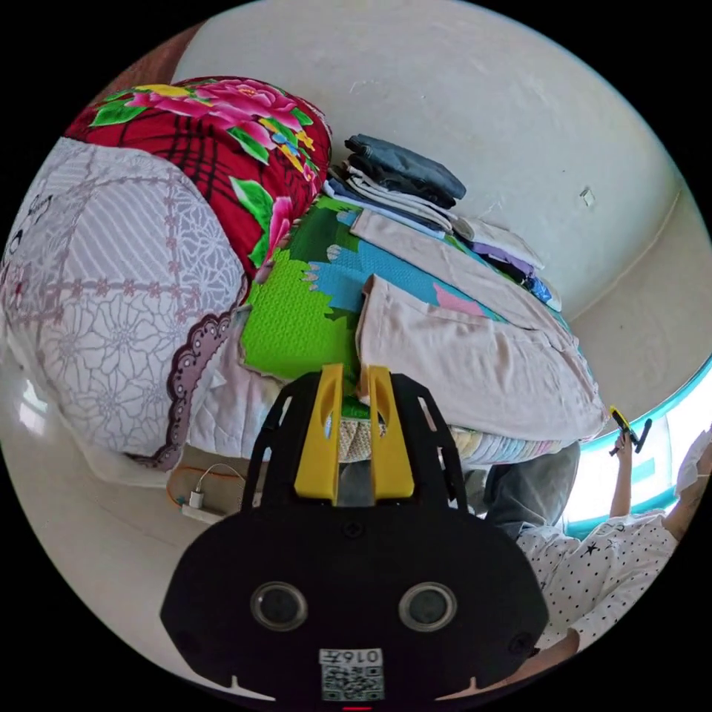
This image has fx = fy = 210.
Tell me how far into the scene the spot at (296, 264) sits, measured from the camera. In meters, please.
Close to 0.302 meters.
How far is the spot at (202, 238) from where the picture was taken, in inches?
I'd say 4.9 inches.
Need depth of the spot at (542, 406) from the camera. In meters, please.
Approximately 0.405 meters.
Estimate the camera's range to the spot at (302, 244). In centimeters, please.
It's 33.3 centimeters away.
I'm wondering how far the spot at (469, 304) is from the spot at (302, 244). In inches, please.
Around 16.0 inches.
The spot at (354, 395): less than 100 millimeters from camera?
no
